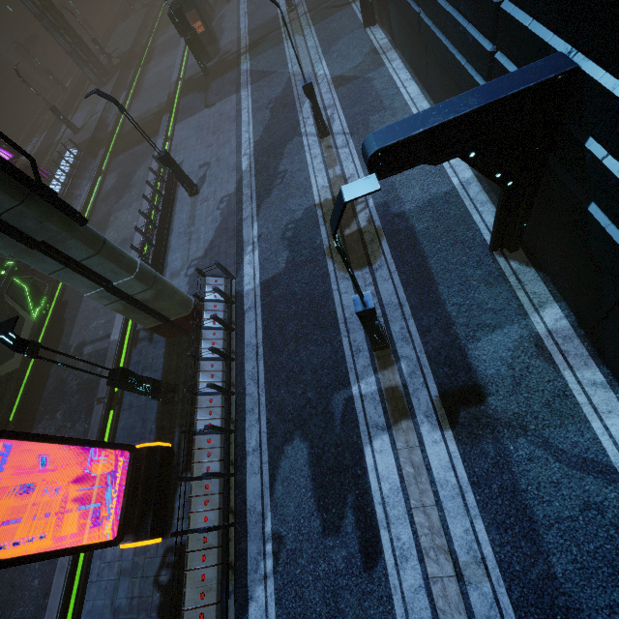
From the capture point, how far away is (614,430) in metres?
6.57

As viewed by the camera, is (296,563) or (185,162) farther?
(185,162)

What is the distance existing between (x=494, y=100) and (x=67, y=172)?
101 ft

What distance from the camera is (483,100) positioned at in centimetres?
545

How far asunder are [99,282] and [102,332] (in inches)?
344

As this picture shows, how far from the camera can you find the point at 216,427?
885 cm

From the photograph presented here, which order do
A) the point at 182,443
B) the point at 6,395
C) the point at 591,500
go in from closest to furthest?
the point at 591,500 < the point at 182,443 < the point at 6,395

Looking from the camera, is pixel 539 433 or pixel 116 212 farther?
pixel 116 212

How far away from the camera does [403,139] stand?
18.9ft

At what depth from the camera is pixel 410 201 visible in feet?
37.3

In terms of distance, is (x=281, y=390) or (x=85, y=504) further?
(x=85, y=504)

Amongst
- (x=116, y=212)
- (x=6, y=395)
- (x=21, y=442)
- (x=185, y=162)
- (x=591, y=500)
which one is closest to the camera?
(x=591, y=500)

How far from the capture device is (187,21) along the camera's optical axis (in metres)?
22.8

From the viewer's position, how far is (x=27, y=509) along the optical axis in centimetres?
1257

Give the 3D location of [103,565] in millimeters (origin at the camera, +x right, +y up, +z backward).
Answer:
(-6122, -7620, -9219)

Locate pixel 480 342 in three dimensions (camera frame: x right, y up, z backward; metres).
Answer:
(4.58, -0.90, -8.30)

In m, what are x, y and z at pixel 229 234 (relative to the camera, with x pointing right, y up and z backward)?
(-3.68, 3.45, -14.27)

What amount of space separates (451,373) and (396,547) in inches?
168

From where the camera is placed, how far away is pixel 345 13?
20.6 meters

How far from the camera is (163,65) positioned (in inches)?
1315

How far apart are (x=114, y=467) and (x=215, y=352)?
5.47m

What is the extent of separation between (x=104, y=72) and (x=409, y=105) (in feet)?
126

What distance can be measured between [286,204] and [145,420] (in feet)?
33.8
